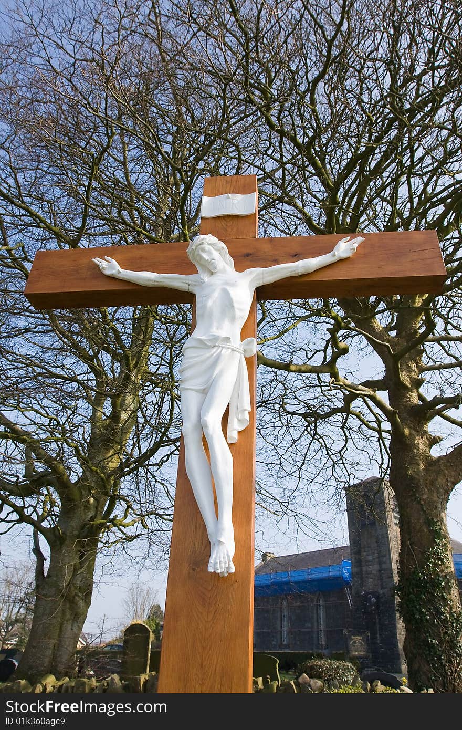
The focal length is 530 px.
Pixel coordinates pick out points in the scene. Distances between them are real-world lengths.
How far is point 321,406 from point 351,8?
544cm

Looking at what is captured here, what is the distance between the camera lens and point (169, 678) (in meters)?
2.12

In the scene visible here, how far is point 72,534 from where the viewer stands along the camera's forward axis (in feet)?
26.1

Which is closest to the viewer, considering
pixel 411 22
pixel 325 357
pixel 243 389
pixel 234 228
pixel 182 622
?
pixel 182 622

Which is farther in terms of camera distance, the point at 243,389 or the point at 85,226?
the point at 85,226

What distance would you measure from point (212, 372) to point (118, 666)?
318 inches

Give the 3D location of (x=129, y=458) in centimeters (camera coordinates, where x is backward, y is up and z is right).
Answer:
(-703, -123, -134)

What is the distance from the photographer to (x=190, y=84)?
21.1 ft

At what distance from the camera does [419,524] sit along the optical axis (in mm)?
7836

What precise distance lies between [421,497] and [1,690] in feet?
19.3

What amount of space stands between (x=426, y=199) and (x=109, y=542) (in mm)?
6495

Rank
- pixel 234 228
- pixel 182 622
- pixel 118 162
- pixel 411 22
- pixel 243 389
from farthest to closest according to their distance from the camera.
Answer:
pixel 118 162
pixel 411 22
pixel 234 228
pixel 243 389
pixel 182 622

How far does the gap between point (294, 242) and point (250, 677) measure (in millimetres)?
2447

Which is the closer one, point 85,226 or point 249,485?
point 249,485

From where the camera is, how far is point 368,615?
75.8ft

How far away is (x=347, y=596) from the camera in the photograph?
1016 inches

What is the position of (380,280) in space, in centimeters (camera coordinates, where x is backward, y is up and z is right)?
(-323, 51, 90)

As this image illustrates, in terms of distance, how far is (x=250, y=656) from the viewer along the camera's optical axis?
2.11 metres

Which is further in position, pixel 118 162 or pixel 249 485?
pixel 118 162

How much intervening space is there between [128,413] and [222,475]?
5794 mm

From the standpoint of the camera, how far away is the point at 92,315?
674 centimetres

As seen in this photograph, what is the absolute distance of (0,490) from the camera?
7.30 metres

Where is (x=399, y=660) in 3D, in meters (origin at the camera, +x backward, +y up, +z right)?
(-21.02, -11.64, 6.64)
